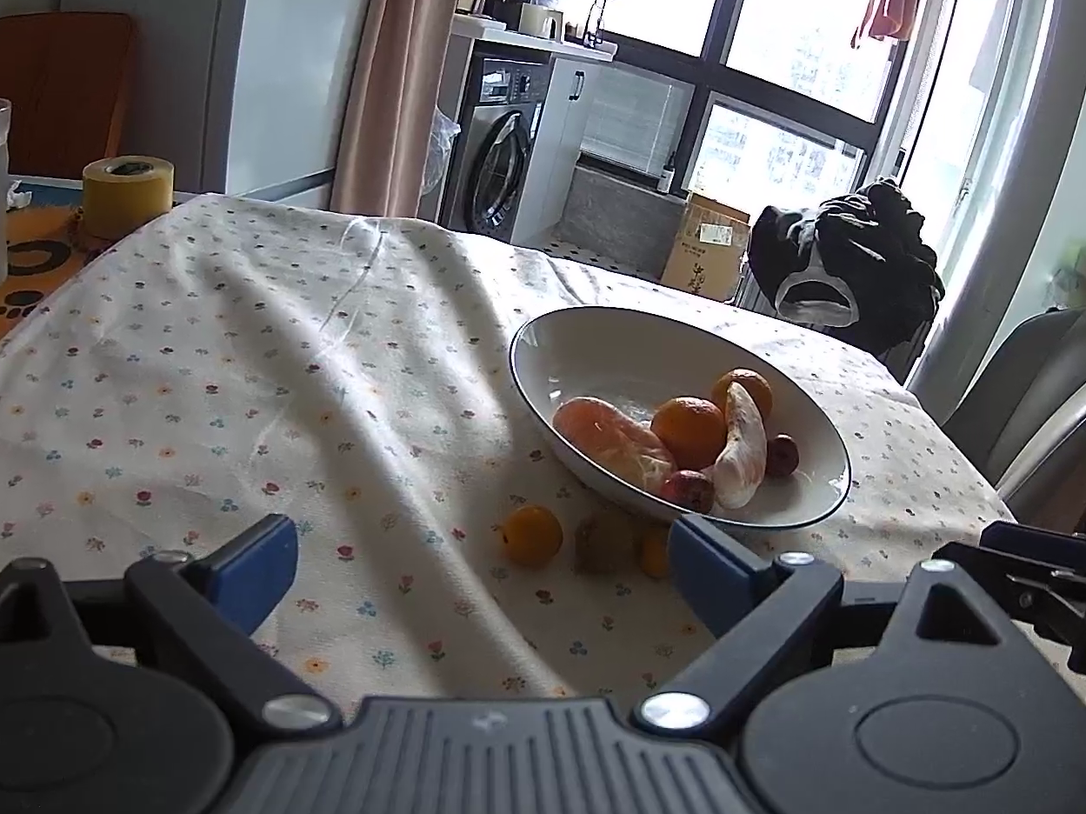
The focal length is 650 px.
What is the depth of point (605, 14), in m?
2.602
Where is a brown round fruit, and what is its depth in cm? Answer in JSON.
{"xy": [785, 457], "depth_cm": 34.1}
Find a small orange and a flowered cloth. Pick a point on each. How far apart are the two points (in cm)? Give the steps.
Small orange: pixel (534, 532), depth ≈ 26.3 cm
Flowered cloth: pixel (249, 359), depth ≈ 34.7 cm
Offset in the image plane ≈ 16.9 cm
Depth offset = 34.7 - 26.3 = 8.4 cm
Distance = √(offset in the image plane² + depth offset²) = √(16.9² + 8.4²) = 18.9 cm
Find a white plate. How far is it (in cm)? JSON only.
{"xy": [635, 359], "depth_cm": 41.6}
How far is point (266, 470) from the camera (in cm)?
27.6
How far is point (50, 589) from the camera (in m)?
0.075
